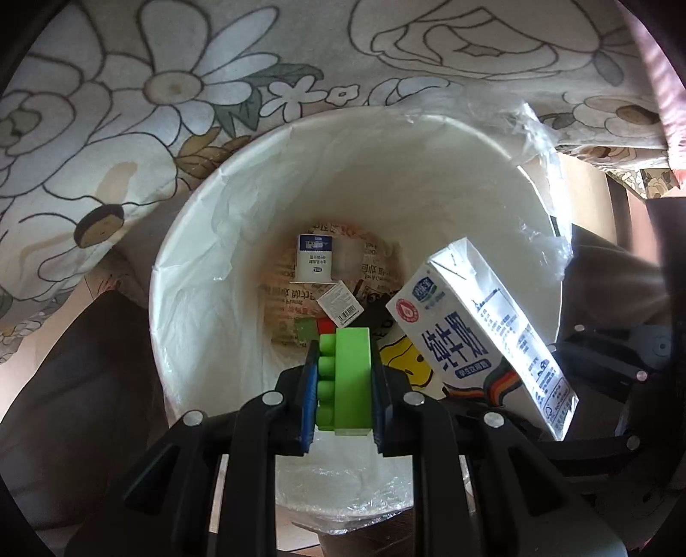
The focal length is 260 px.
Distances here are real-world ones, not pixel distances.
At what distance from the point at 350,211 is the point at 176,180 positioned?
22.3cm

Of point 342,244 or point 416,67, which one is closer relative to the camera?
point 416,67

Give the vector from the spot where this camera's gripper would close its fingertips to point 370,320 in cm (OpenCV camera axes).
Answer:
(3.4, 1.4, 23.1)

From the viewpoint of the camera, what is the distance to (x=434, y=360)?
12.9cm

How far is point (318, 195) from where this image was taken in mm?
214

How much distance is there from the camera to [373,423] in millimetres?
81

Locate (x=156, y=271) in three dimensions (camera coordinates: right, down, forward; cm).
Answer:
(-7.3, -0.5, 8.2)

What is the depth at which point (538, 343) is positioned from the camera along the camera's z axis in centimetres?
10.2

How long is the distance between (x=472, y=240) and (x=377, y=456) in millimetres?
194

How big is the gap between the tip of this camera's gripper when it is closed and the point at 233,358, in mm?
97

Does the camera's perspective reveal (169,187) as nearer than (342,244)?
Yes

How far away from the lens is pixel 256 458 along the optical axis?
5.3 cm

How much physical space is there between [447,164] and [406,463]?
0.216 m

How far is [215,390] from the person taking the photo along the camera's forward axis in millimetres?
127

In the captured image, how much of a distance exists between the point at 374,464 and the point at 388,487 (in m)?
0.025

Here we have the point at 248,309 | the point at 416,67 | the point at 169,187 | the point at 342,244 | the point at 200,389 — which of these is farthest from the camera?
the point at 342,244

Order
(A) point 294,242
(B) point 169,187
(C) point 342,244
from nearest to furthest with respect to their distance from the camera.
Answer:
(B) point 169,187
(A) point 294,242
(C) point 342,244

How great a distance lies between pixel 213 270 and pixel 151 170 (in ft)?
0.237

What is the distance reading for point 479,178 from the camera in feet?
0.463

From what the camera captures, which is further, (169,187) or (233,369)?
(233,369)

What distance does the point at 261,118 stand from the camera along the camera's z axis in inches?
3.28

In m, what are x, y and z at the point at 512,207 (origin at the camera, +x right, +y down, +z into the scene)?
(0.109, -0.051, 0.142)

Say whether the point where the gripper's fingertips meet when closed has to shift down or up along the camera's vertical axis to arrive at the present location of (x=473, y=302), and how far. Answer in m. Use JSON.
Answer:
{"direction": "up", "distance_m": 0.027}

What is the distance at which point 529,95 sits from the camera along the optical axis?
2.38 inches

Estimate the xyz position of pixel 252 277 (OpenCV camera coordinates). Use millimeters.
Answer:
(-112, -8, 302)

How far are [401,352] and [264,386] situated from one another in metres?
0.173

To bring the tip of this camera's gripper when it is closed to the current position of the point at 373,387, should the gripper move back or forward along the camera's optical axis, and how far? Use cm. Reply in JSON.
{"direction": "back", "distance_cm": 4.2}
